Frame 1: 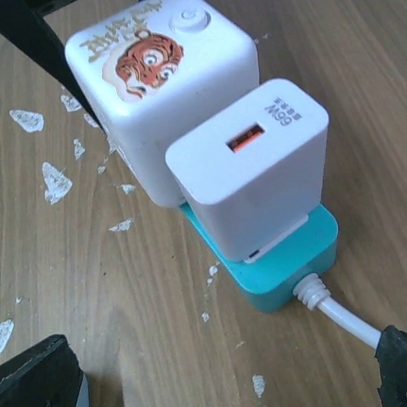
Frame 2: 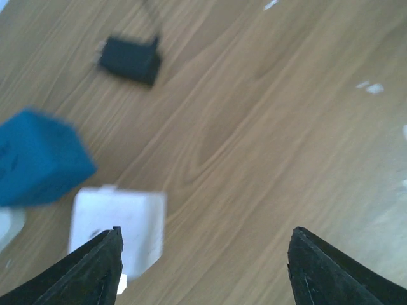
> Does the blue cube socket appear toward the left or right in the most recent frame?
left
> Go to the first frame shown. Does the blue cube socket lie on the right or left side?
right
